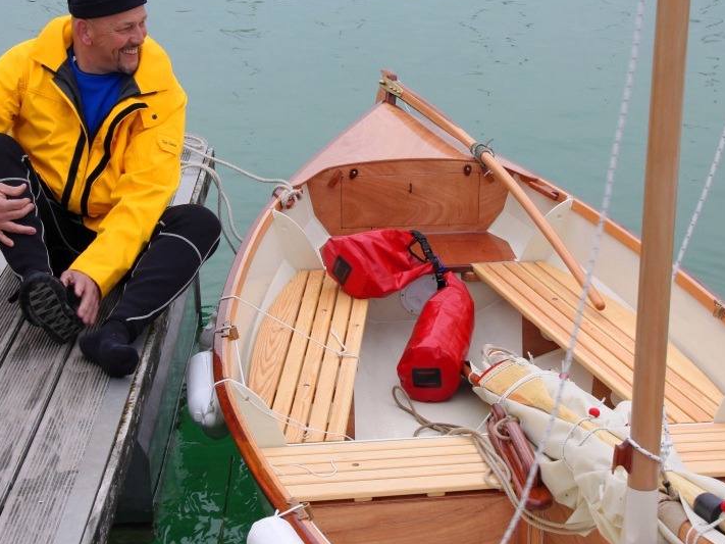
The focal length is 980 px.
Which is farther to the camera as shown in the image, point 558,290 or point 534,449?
point 558,290

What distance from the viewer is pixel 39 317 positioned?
3.25 meters

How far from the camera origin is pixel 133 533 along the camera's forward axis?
3.80 meters

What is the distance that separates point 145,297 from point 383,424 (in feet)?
3.75

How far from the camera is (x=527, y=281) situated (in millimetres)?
4395

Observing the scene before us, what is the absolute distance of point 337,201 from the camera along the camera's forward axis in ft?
15.9

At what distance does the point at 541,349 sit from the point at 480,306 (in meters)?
0.41

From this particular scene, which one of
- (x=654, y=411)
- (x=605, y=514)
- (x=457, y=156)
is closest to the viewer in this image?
(x=654, y=411)

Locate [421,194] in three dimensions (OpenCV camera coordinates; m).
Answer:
(0.29, -0.38, 4.83)

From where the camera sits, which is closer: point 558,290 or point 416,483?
point 416,483

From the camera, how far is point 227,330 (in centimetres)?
360

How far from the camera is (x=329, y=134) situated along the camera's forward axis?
9593 mm

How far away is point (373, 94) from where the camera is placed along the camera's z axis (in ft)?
35.0

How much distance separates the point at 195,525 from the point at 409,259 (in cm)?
146

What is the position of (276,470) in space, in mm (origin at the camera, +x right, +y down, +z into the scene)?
(-268, 620, 3075)

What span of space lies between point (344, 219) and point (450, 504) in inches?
85.1

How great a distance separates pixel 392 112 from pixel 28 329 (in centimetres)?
265

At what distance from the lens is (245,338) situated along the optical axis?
3874 mm

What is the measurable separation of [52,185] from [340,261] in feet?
4.21

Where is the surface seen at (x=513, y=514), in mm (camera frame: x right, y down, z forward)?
(464, 746, 3011)

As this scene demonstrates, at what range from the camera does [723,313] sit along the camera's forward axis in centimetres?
358

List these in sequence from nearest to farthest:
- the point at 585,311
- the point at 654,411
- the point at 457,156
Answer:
the point at 654,411, the point at 585,311, the point at 457,156

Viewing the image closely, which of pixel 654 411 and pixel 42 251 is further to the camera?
pixel 42 251
